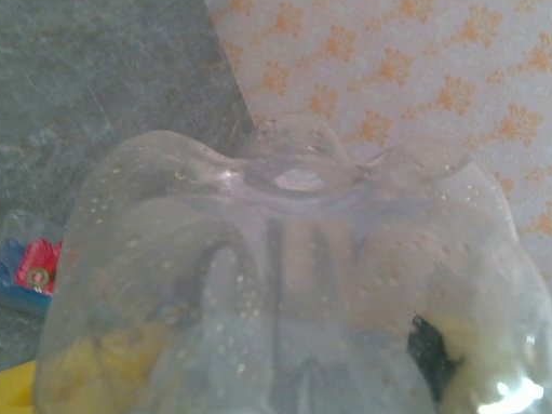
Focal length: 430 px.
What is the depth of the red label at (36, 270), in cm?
27.8
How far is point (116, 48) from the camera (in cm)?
47.2
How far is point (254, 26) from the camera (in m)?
0.70
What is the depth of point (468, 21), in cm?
56.6
